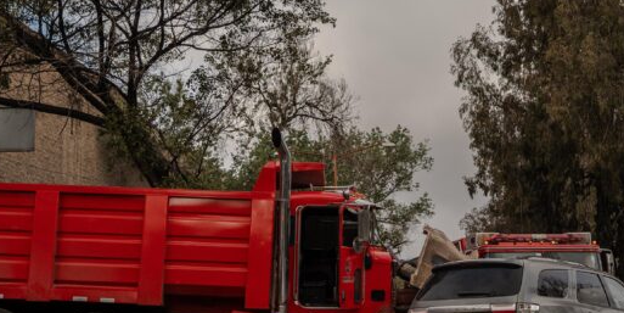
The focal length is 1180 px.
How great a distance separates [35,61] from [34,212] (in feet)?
16.0

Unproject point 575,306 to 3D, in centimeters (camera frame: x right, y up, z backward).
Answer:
(309, -176, -1370)

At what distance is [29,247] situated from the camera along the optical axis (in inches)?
656

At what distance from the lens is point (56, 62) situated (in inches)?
821

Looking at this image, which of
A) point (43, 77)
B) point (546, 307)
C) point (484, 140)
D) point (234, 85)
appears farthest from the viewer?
point (484, 140)

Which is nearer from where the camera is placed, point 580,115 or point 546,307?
point 546,307

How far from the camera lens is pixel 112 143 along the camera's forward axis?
71.9 ft

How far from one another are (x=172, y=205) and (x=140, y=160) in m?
5.74

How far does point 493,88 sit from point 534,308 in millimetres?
31875

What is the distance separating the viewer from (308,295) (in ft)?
54.8

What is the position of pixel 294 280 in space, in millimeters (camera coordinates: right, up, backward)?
(-225, -1721, -16614)

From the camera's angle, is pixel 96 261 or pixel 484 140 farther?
pixel 484 140

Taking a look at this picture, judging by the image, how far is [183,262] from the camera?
16528mm

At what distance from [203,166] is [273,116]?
212 centimetres

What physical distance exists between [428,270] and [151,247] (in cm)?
521

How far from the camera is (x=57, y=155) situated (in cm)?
4305

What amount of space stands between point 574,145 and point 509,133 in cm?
347

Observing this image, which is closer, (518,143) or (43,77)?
(43,77)

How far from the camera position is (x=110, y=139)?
73.9 feet

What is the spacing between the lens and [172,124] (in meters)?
23.5

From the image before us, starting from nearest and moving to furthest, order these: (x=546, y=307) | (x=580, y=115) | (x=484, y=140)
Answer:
(x=546, y=307), (x=580, y=115), (x=484, y=140)

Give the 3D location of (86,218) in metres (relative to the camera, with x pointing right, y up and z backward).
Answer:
(-3.08, -0.84, -16.67)

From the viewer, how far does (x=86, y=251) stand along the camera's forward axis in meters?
16.6
